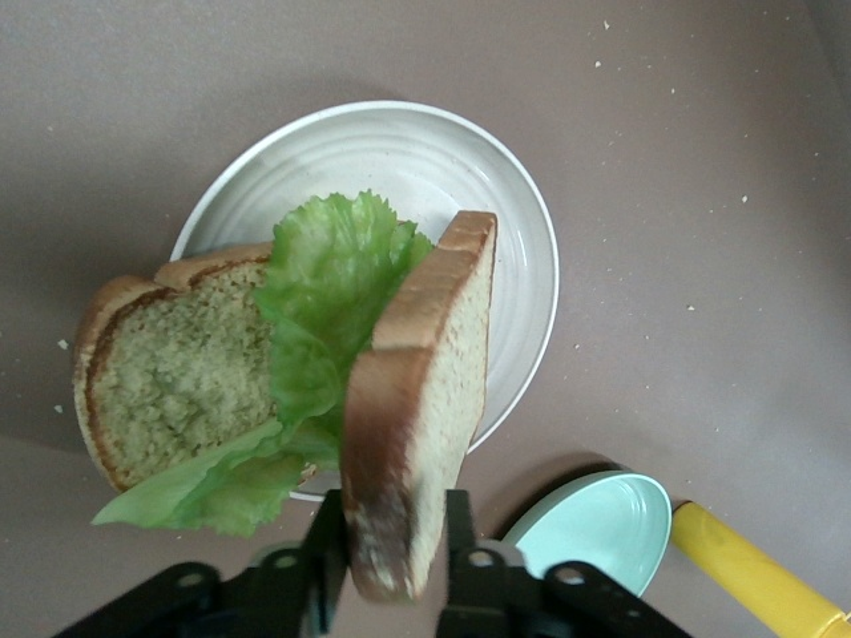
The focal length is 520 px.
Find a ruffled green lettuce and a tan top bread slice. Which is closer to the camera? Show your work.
Ruffled green lettuce: pixel (326, 314), depth ≈ 18.2 cm
Tan top bread slice: pixel (419, 399), depth ≈ 11.8 cm
Comparison: 11.8 < 18.2
Answer: tan top bread slice
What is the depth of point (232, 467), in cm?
19.2
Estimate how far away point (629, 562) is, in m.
0.468
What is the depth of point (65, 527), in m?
0.236
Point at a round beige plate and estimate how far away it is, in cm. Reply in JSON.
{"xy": [524, 266], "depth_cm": 29.2}
